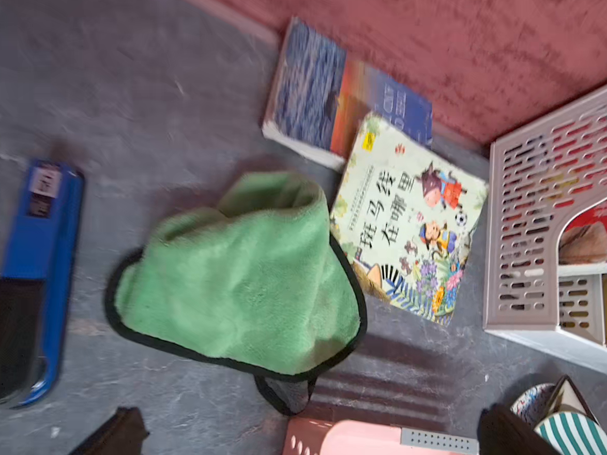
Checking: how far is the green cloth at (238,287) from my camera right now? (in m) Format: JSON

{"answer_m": 0.284}

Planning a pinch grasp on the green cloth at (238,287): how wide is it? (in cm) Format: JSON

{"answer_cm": 15.4}

